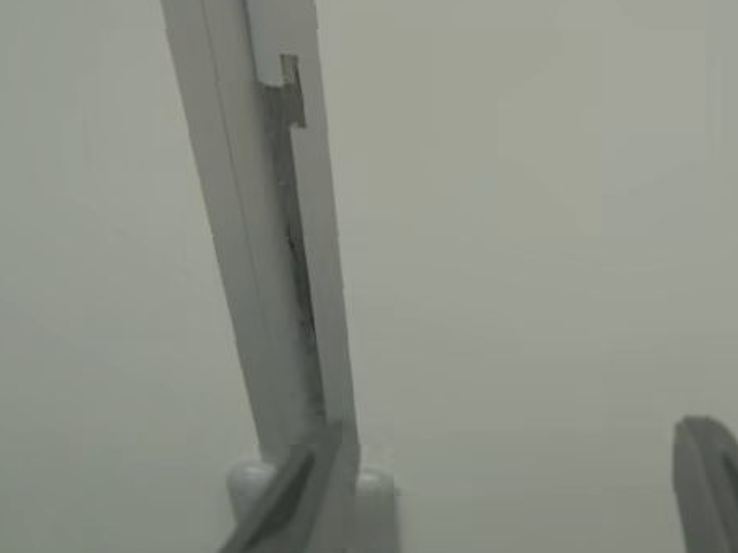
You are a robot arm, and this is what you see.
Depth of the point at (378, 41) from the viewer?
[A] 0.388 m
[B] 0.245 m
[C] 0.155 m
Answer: A
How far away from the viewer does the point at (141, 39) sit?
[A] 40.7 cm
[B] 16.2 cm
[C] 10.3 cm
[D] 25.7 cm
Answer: A
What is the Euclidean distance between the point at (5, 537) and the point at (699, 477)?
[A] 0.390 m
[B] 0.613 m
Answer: B
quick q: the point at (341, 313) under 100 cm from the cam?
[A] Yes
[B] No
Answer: A
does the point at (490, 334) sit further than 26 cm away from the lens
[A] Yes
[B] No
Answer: A
